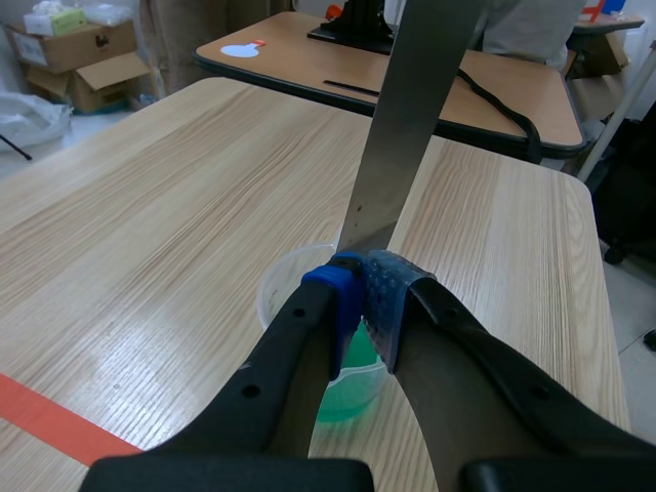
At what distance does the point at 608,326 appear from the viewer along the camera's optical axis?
0.351 m

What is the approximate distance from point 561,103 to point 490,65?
19.7cm

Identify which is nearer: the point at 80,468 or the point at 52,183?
the point at 80,468

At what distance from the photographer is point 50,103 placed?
1.855m

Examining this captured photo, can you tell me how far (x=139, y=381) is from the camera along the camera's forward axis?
10.50 inches

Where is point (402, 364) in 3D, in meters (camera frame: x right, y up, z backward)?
(0.019, -0.029, -0.108)

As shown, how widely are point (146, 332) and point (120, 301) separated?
1.50 inches

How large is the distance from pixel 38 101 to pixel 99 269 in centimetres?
183.0

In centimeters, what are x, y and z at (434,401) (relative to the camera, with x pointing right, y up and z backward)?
(2.4, -3.4, -9.2)

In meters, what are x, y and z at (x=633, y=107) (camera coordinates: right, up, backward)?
(1.258, 0.614, -1.656)

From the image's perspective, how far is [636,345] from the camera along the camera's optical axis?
1.272 metres

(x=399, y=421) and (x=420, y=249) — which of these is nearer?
(x=399, y=421)

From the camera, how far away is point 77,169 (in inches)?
16.83

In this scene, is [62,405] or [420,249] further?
[420,249]

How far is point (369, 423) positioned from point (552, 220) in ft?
1.113

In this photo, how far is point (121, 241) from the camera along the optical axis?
35.9 cm

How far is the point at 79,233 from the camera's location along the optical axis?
360 mm

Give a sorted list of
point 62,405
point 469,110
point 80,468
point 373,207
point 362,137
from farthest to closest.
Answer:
1. point 469,110
2. point 362,137
3. point 62,405
4. point 80,468
5. point 373,207

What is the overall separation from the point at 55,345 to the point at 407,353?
27.7cm

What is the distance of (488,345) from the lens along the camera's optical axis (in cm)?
7.9

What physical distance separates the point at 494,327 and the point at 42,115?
78.71 inches

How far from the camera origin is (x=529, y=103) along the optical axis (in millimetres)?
728

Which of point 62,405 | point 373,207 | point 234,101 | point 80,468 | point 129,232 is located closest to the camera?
point 373,207
